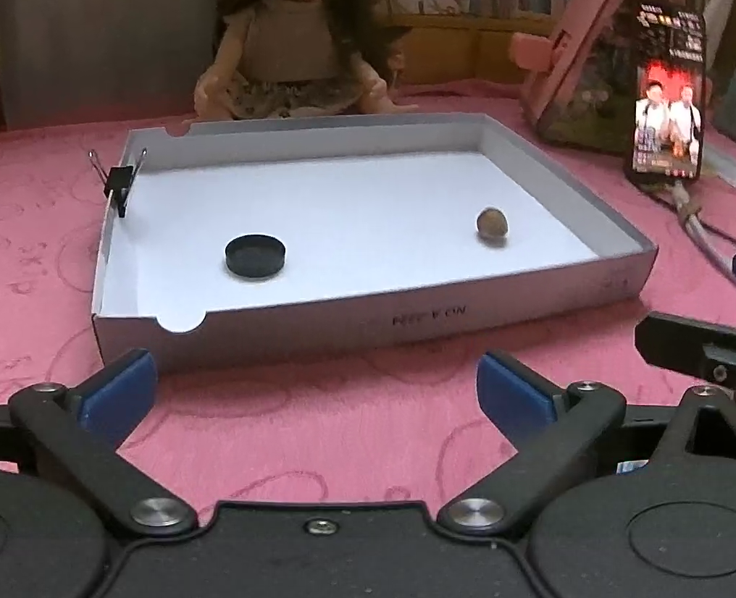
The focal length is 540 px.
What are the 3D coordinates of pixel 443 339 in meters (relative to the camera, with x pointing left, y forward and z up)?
(-0.038, 0.268, -0.020)

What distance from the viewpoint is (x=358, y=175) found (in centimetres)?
40.8

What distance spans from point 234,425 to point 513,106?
0.520 meters

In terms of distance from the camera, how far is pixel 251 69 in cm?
47.7

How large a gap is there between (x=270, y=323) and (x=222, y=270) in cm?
8.2

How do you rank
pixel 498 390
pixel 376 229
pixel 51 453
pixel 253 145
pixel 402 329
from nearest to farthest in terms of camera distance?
pixel 51 453
pixel 498 390
pixel 402 329
pixel 376 229
pixel 253 145

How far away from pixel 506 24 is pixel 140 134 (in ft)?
1.595

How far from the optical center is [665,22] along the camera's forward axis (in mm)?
397

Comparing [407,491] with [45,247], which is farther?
[45,247]

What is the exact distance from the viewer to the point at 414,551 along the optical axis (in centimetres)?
5.9

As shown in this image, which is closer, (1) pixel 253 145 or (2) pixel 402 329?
(2) pixel 402 329

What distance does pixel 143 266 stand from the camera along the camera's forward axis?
0.287 m

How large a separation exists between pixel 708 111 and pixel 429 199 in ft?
1.890

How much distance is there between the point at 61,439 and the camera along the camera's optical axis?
7.4 centimetres

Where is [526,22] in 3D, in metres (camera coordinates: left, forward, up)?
(-0.220, 0.635, 0.362)

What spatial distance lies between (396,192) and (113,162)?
0.773 feet

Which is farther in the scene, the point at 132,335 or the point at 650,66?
the point at 650,66

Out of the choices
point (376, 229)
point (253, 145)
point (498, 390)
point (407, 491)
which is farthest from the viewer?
point (253, 145)

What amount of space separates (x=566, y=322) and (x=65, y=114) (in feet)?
1.635

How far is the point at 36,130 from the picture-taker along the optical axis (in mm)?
450

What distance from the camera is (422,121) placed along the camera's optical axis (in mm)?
442

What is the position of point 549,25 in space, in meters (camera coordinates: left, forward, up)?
(-0.261, 0.652, 0.368)

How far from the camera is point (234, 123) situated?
39.7 cm
